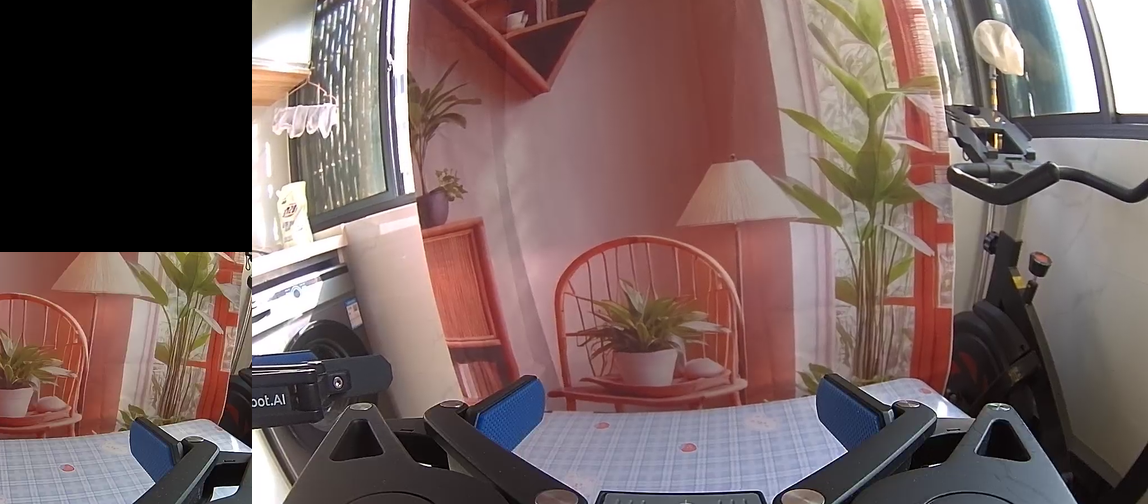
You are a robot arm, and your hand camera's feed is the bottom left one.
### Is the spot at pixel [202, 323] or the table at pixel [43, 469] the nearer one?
That's the table at pixel [43, 469].

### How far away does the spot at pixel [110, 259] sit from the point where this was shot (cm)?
78.1 centimeters from the camera.

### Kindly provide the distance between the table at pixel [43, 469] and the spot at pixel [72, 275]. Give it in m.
Looks like 0.439 meters.

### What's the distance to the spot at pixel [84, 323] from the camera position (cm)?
Somewhere near 82.5 centimeters.

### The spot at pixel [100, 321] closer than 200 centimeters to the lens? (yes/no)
Yes.

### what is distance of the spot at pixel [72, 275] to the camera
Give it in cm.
Roughly 76.2 centimeters.

